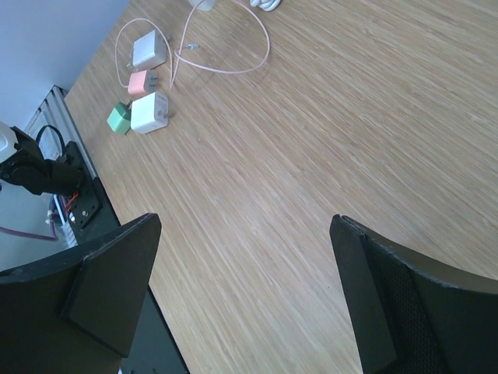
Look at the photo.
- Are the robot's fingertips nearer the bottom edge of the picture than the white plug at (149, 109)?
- Yes
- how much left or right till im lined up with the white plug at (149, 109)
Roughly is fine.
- Left 16 cm
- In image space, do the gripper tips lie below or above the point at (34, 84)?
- Below
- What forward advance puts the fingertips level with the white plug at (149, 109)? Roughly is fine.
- ~33 cm
